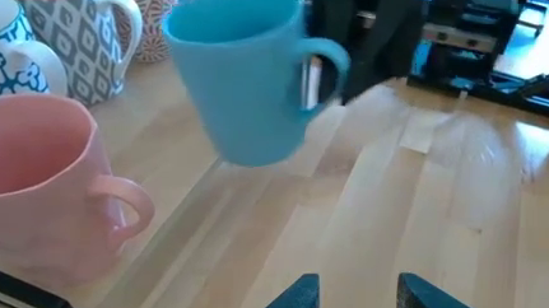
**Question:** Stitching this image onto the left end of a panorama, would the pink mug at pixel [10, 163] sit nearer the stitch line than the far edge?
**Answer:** no

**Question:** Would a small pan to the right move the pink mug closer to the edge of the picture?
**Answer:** yes

